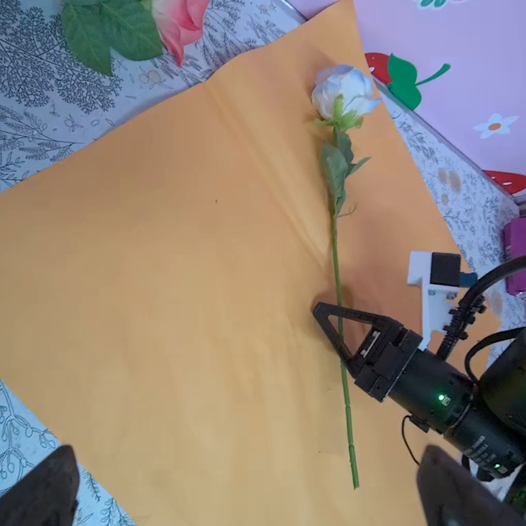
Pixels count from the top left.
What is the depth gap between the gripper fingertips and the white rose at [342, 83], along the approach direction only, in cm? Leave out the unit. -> 37
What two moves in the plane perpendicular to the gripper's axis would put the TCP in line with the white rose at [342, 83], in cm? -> right 11 and up 8
